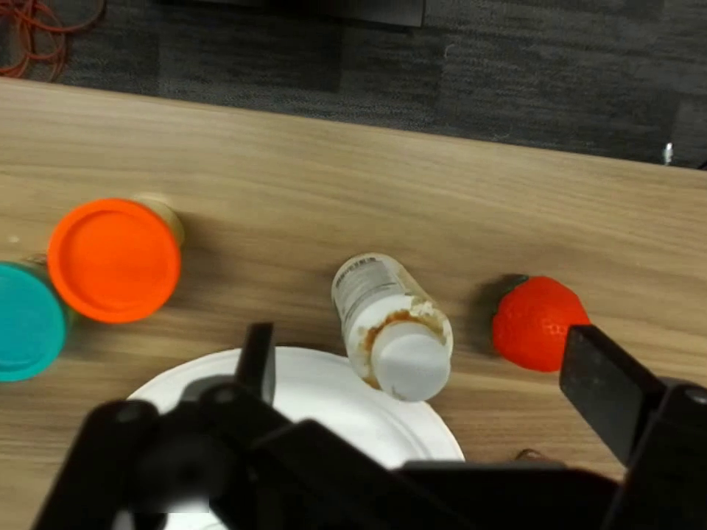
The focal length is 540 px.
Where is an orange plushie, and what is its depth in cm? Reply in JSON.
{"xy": [540, 324], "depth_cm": 24.9}
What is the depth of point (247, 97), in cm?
128.8
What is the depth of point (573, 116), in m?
1.341
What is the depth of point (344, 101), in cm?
130.4
